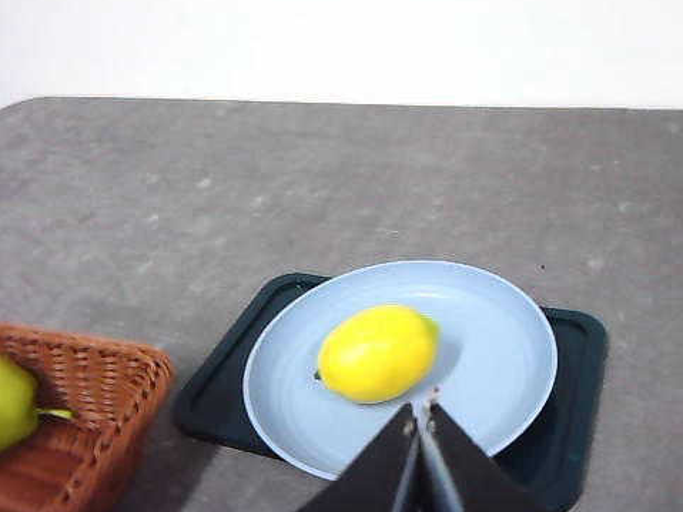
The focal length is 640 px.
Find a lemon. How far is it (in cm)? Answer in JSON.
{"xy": [377, 352], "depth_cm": 38.0}
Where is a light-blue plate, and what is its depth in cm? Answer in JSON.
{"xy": [502, 347], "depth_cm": 43.3}
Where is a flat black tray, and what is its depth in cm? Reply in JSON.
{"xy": [572, 425], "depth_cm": 38.8}
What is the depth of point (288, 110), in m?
0.818
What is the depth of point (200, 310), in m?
0.525
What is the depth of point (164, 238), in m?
0.614
